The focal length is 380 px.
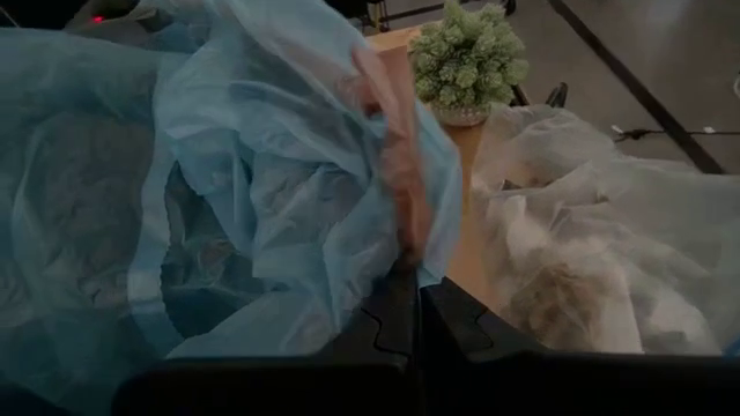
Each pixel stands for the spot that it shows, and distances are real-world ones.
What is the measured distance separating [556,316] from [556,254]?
0.159 feet

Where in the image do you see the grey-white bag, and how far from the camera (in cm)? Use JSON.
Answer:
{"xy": [601, 231], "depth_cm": 29.8}

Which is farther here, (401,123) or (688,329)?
(688,329)

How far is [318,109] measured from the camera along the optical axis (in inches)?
4.45

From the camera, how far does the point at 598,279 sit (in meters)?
0.279

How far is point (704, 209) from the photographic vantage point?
0.974 feet

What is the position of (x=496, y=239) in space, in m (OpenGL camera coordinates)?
(0.114, -0.029, -0.350)

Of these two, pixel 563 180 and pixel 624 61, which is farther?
pixel 624 61

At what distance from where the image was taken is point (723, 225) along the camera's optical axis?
0.291 meters

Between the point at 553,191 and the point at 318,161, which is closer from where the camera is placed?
the point at 318,161

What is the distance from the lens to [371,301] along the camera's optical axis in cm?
7.5

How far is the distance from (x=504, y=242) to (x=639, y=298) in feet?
0.354

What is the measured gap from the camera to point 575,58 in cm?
195.2

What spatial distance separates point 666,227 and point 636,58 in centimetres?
205.6

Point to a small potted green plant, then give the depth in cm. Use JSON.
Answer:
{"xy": [470, 46], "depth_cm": 41.7}

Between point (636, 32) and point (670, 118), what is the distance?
71.0 cm

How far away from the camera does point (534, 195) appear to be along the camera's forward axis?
0.332 meters

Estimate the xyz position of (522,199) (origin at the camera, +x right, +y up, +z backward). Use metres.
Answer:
(0.134, 0.009, -0.338)

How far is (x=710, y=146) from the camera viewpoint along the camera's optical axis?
145.5 cm
